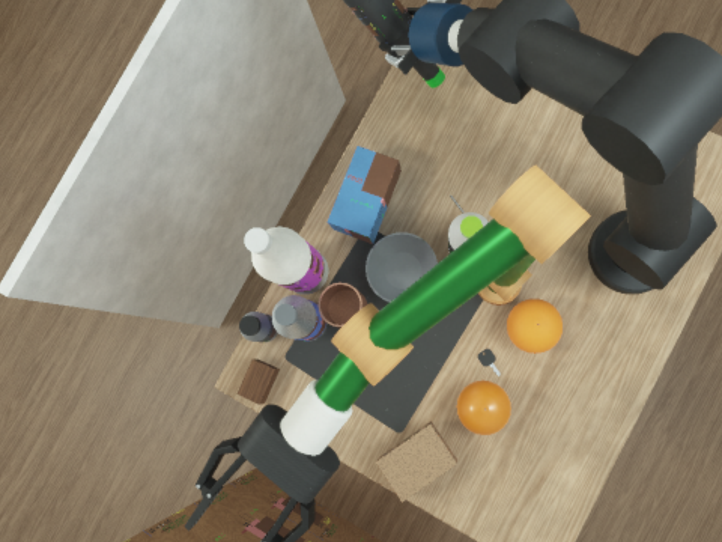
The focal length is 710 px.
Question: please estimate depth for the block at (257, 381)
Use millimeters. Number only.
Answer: 1104

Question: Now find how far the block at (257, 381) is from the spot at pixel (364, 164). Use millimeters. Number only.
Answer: 374

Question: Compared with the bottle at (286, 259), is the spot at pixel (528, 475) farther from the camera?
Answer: yes

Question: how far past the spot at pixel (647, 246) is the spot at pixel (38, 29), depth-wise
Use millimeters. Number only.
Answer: 1315

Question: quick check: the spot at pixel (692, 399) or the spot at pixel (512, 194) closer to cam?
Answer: spot at pixel (512, 194)

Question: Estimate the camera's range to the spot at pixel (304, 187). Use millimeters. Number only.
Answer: 2041

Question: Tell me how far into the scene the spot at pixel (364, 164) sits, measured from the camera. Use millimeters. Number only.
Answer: 1093

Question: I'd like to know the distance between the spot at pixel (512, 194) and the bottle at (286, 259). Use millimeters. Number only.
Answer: 452

